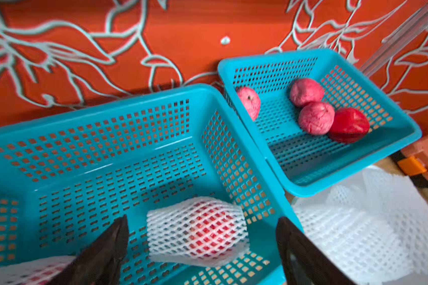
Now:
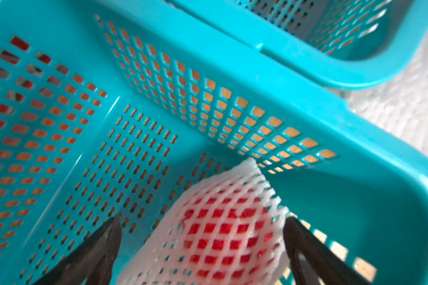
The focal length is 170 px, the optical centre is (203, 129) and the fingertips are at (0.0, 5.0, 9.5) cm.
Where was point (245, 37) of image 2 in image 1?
[262, 151]
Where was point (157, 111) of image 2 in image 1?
[204, 155]
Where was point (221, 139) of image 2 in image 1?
[228, 189]
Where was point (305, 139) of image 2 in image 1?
[266, 199]
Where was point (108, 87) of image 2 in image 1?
[190, 130]
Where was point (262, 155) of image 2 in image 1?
[245, 208]
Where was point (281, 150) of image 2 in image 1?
[255, 205]
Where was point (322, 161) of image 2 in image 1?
[269, 215]
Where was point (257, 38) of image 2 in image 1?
[266, 154]
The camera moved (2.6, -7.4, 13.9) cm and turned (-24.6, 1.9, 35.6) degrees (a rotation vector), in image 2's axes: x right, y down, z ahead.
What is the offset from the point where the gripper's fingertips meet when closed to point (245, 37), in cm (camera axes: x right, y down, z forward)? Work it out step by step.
Match in image 1: (262, 151)
Lens distortion: small
With the camera's turn undone = (262, 151) rotated by (24.6, -1.9, -35.6) degrees = (239, 41)
Disparity in x = 239 - 245 = -6 px, too small to triangulate
Depth by eye ≈ 8.7 cm
Right of the camera ≈ 2.2 cm
Down from the camera ≈ -4.4 cm
Offset = (right, down, depth) - fingertips = (2.2, -4.4, 8.7) - (0.0, 5.0, 9.5) = (2.2, -9.4, -0.8) cm
Would the fingertips close on that exact spot? no
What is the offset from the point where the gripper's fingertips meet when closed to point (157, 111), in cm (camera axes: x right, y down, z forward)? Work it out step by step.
Match in image 1: (204, 155)
Lens distortion: small
With the camera's turn undone = (204, 155) rotated by (24.6, -1.9, -35.6) degrees = (191, 81)
Disparity in x = 191 - 157 = 34 px
Pixels from centre = 191 - 203 = -12 px
Depth = (focal length × move right - pixels from centre × move ahead) / disparity = (170 × 2.6 - (-12) × 13.9) / 34 = (442 - (-166.8)) / 34 = 608.8 / 34 = 17.9 cm
Right of the camera = (x - centre x) × depth / focal length = (157 - 203) × 17.9 / 170 = -4.8 cm
Down from the camera = (y - centre y) × depth / focal length = (111 - 129) × 17.9 / 170 = -1.9 cm
Offset = (right, down, depth) - fingertips = (-4.8, -1.9, 17.9) - (0.0, 5.0, 9.5) = (-4.8, -6.9, 8.4) cm
Would the fingertips close on that exact spot? no
